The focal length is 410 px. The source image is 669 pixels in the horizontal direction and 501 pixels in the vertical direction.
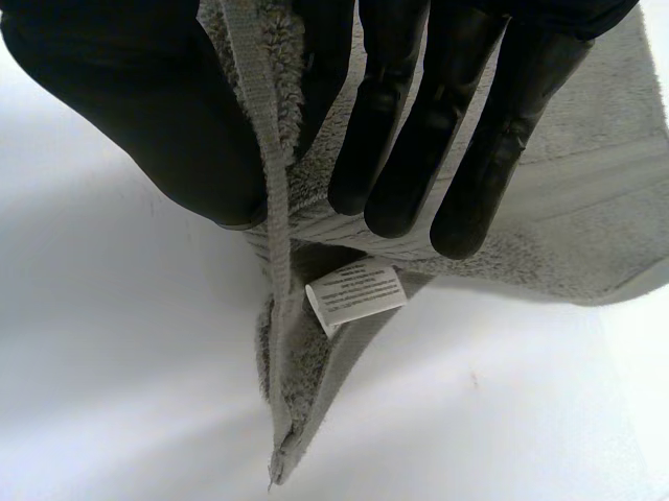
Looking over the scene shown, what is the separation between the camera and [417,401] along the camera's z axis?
209 mm

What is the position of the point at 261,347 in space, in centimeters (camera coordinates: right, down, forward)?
(-3.2, 4.6, 19.1)

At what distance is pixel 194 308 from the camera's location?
18.8 centimetres

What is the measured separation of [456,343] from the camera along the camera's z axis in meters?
0.220

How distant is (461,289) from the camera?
0.739ft

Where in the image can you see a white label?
(355, 295)

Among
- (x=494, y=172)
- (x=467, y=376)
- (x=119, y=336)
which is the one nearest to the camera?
(x=494, y=172)

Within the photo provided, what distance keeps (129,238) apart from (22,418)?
8.5 centimetres

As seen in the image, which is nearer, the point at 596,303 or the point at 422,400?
the point at 422,400

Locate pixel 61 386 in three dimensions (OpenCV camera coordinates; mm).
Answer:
(-114, 59, 172)

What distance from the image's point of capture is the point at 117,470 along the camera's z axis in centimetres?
17.5

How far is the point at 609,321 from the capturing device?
0.261m

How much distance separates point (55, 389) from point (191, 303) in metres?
0.065

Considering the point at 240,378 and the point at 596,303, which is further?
the point at 596,303

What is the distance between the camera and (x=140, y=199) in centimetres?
18.3

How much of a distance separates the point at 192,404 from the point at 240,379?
0.023 m

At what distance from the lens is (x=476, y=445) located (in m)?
0.217

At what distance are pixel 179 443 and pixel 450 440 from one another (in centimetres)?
13.3
